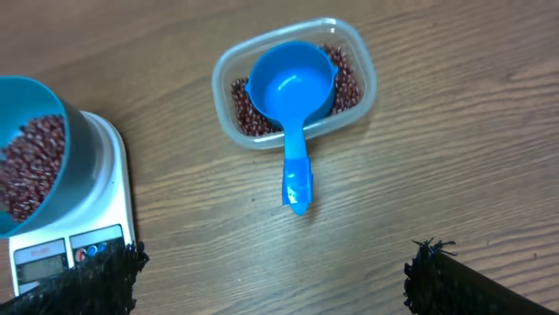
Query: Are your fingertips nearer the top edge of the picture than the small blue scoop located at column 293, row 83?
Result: No.
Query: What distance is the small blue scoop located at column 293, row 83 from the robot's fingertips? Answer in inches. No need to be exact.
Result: 10 in.
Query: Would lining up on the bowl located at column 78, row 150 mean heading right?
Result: no
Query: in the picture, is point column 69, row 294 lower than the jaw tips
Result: Yes.
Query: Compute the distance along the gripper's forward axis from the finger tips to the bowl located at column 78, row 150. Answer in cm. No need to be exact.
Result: It's 18 cm.
